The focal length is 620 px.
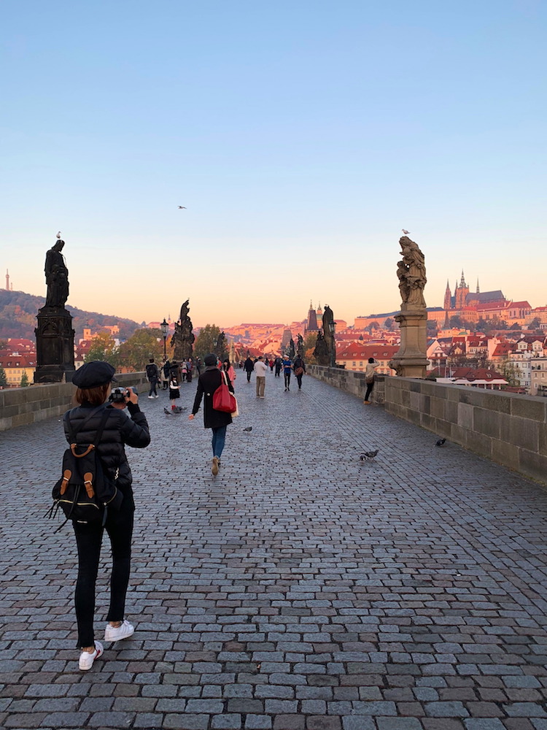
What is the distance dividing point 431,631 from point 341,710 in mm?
926

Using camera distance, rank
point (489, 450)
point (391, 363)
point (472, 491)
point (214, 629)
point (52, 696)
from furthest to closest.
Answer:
point (391, 363) > point (489, 450) > point (472, 491) > point (214, 629) > point (52, 696)

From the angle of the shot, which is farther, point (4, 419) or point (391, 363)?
point (391, 363)

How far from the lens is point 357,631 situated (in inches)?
133

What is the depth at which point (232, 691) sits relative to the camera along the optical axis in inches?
109

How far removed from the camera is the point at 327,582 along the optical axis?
161 inches

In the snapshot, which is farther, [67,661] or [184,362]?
[184,362]

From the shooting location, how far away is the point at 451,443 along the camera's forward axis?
405 inches

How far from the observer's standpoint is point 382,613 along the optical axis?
3598 mm

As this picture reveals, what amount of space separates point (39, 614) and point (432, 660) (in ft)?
7.33

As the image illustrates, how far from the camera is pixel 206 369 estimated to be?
27.3 feet

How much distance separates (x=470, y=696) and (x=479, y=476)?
5.05 m

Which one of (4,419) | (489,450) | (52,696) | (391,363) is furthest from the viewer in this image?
(391,363)

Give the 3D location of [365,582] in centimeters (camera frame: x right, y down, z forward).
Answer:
(61, 144, 410)

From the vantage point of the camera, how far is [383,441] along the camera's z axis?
35.2ft

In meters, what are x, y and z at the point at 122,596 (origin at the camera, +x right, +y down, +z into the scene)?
(-0.81, 1.25, 3.32)

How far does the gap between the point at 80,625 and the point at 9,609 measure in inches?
35.7

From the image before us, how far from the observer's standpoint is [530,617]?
11.6 feet

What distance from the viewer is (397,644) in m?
3.21

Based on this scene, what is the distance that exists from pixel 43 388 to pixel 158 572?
11.2 metres

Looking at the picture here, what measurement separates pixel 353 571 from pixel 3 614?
7.38ft

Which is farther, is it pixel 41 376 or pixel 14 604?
pixel 41 376

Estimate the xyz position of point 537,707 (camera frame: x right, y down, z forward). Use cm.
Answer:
(113, 147, 265)
